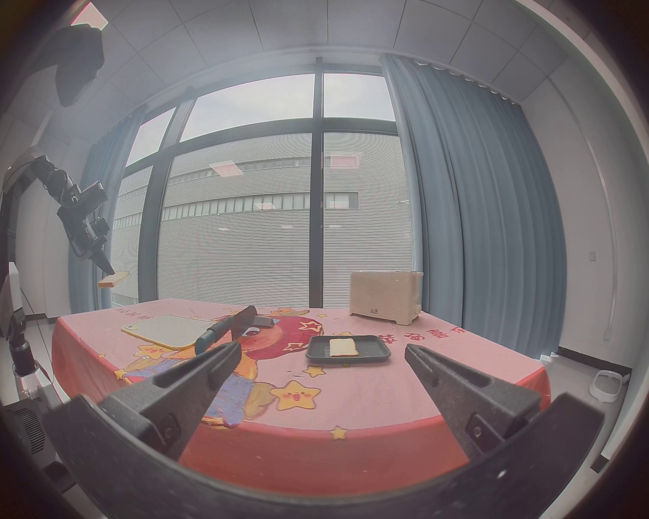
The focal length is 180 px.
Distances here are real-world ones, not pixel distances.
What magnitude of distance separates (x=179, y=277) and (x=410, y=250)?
171.1cm

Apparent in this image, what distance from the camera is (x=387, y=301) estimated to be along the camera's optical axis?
517mm

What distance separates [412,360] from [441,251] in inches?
35.78

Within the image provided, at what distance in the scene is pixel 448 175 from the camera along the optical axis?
2.585 ft

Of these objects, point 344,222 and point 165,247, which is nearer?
point 344,222

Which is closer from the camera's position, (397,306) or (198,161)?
(397,306)

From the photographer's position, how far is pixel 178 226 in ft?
3.94

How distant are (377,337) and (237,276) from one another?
1038 millimetres

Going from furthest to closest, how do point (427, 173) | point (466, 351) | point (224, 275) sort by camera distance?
point (224, 275)
point (427, 173)
point (466, 351)

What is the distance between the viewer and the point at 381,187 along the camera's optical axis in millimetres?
1039

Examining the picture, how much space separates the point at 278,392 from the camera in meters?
0.20

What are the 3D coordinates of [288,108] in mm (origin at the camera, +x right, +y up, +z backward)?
(-278, 1224, -1136)

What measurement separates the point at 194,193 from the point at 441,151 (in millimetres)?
1768

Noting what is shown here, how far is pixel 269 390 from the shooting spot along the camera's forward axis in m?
0.20

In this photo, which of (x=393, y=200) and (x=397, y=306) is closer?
(x=397, y=306)

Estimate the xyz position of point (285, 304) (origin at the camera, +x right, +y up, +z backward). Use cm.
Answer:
(-23.5, -28.2, -108.4)

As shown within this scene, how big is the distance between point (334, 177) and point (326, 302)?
2.573 feet

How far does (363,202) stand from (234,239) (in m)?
0.89

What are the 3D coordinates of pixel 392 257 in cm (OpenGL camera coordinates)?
(42.1, 1.6, -102.8)

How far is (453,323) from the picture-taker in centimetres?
74.6

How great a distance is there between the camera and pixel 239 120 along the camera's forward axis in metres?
1.17

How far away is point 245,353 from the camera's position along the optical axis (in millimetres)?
305

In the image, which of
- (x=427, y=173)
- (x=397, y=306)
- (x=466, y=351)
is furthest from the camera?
(x=427, y=173)
